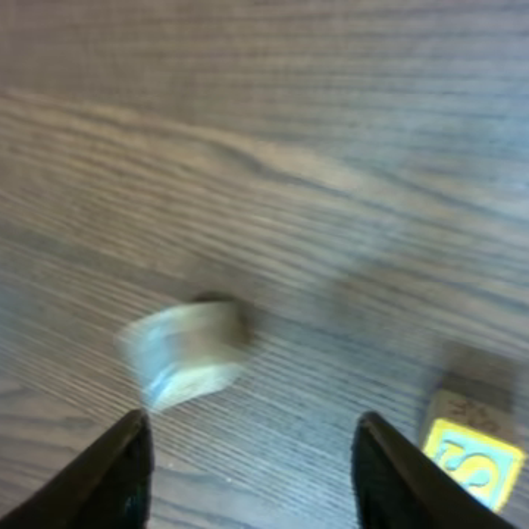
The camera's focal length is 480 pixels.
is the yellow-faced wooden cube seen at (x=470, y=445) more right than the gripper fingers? yes
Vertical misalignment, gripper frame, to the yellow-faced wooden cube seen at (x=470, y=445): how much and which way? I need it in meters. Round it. 0.05 metres down
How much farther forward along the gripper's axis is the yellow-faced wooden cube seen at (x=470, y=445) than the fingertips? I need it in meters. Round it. approx. 0.05 metres
